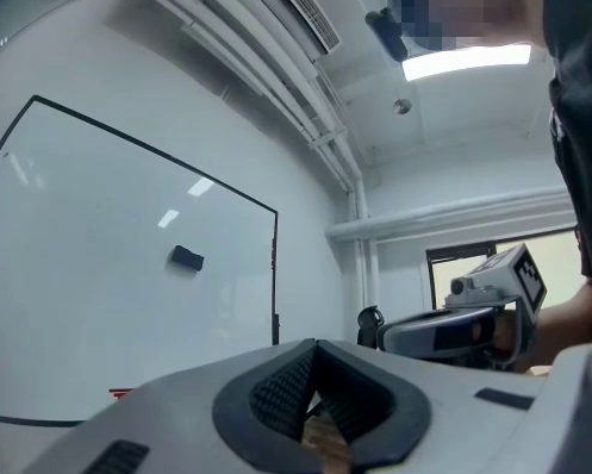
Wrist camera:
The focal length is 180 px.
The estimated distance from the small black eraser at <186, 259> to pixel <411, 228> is 7.0 ft.
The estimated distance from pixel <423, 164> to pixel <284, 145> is 6.2 ft.
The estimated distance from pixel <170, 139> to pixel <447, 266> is 9.8 ft.
